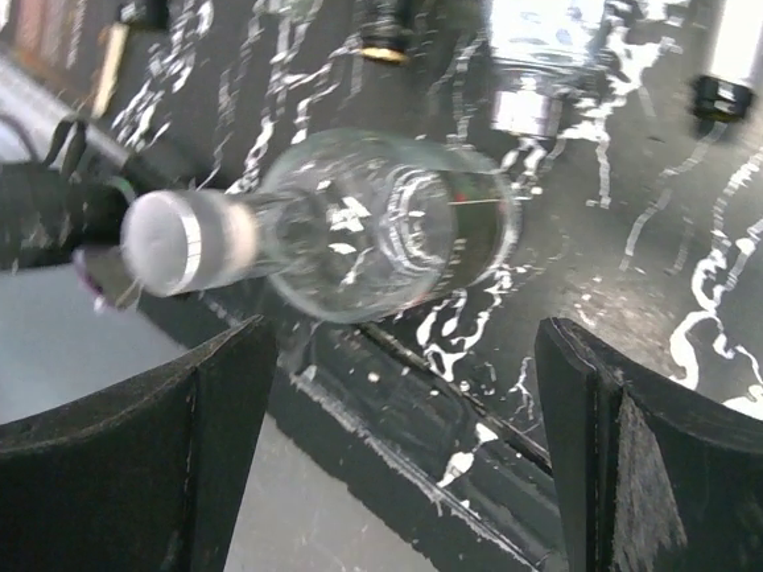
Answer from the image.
Someone meant to say 'the left one' of the bottle at column 375, row 225 and the cap at column 189, row 229, as the camera sees them, but said 'the right one' by mistake. Which did they intend, the cap at column 189, row 229 or the bottle at column 375, row 225?
[A] the cap
[B] the bottle
[A] the cap
If the camera image were accidentally flipped horizontally once, which side of the gripper would the cap at column 189, row 229 be on, left or right?
[A] left
[B] right
[B] right
